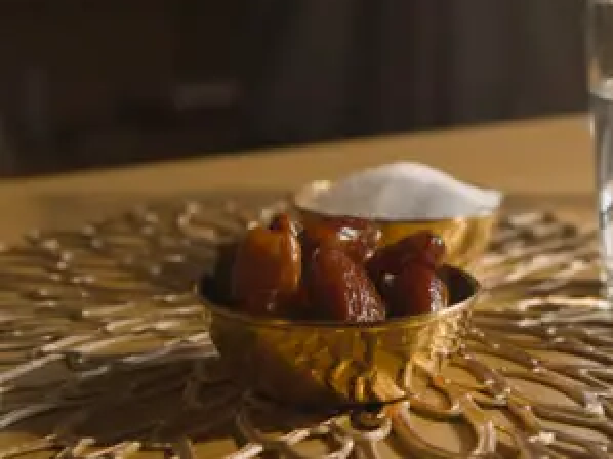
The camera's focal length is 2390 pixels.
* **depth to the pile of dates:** 79.6 cm
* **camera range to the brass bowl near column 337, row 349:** 78.8 cm
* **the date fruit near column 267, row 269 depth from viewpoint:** 80.0 cm
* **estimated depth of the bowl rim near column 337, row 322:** 78.6 cm
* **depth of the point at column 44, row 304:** 92.6 cm
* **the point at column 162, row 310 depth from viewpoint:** 93.2 cm
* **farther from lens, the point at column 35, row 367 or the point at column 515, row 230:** The point at column 515, row 230
